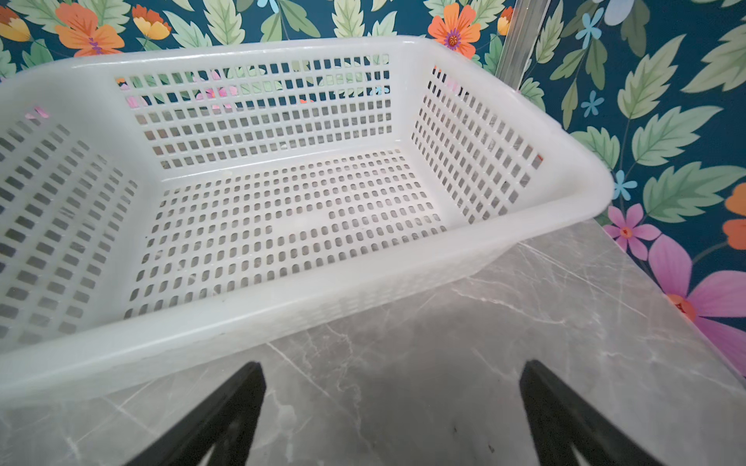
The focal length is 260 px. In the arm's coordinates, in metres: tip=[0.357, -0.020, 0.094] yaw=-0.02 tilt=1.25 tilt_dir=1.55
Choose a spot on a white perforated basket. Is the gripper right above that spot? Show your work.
White perforated basket: at (237, 193)
Where the gripper would land: (384, 425)
Gap right in the image ≈ -0.153 m
Gap up in the image ≈ 0.177 m
Image right, in the arm's axes = (cos(yaw), sin(yaw)) = (cos(-0.02), sin(-0.02)) = (1.000, -0.020)
Image up, in the arm's axes = (-sin(yaw), cos(yaw)) = (0.020, 1.000)
Move = gap right * image right + gap up * image up = -0.153 * (1.000, -0.020) + 0.177 * (0.020, 1.000) = (-0.149, 0.180) m
Target = tip + move = (0.357, -0.020) + (-0.149, 0.180) = (0.208, 0.160) m
Distance to move = sqrt((-0.149)^2 + 0.180^2) = 0.234 m
Lined up (within 0.02 m)? 0.234 >= 0.02, so no
